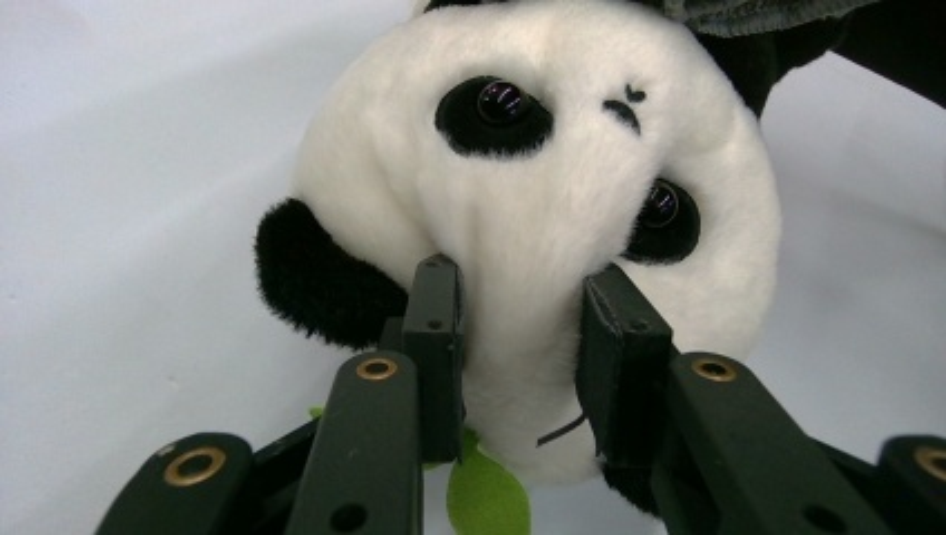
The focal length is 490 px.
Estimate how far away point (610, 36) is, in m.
0.117
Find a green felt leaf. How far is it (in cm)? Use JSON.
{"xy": [487, 498], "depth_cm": 14.9}
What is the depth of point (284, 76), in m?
0.245
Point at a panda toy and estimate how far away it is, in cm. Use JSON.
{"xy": [534, 143], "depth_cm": 11.5}
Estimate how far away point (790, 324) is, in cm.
23.0
